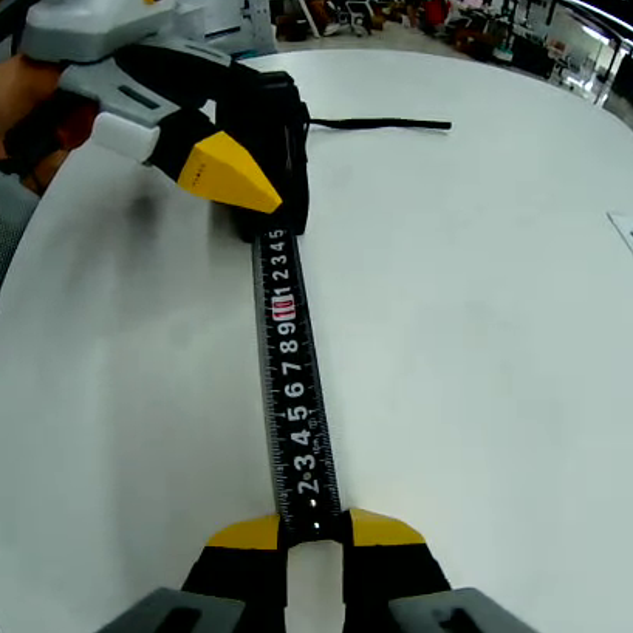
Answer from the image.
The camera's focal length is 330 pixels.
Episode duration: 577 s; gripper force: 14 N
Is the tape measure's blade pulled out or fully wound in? It is pulled partly out of its case.
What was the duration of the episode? 577 s
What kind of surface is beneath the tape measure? It is above a smooth white tabletop with a curved edge.
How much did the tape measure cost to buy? The photo doesn't show what it cost, so I can't tell.
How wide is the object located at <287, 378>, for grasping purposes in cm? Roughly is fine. 2 centimetres
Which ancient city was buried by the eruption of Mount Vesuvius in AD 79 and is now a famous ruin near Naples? Pompeii was buried by that eruption.
